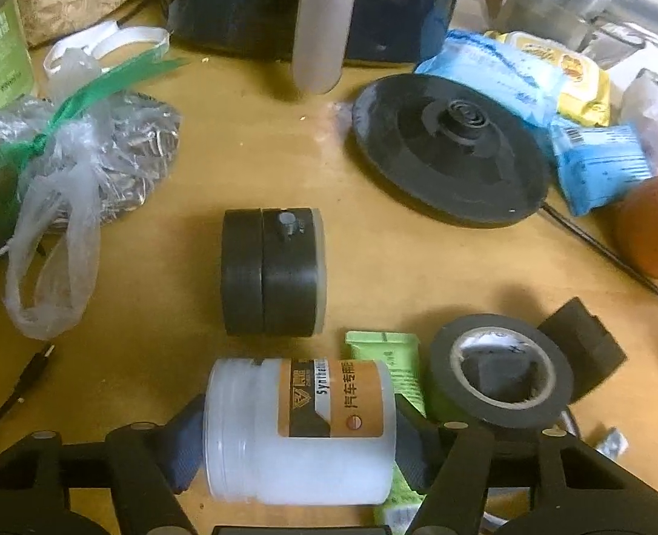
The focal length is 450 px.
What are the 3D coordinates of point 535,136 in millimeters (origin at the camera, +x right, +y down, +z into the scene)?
(170, -110, 334)

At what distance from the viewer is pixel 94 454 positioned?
0.081 meters

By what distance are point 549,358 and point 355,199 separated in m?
0.148

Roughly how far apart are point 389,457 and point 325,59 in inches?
9.32

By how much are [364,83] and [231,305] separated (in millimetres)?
252

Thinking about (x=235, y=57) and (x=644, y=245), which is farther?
(x=235, y=57)

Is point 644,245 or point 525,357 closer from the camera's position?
point 525,357

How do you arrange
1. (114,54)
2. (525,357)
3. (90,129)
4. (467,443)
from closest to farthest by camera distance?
(467,443) < (525,357) < (90,129) < (114,54)

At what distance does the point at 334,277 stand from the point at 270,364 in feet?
0.333

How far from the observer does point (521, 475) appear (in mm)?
81

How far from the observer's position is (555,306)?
0.862ft

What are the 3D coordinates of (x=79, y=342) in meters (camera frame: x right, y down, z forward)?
(-0.125, 0.036, 0.198)

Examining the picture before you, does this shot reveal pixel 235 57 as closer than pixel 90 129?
No

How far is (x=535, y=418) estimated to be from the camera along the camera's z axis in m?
0.174

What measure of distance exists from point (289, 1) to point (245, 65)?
71 mm

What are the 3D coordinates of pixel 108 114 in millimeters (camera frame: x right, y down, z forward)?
(-134, -97, 242)

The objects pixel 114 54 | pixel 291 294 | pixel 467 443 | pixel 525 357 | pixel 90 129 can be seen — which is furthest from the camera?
pixel 114 54

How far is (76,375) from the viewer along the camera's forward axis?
18.9cm

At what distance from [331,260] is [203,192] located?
0.286ft

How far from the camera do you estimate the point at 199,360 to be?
8.12 inches

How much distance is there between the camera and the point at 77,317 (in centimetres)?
19.6

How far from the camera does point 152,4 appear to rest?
37.7cm

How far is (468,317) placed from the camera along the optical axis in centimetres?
22.3
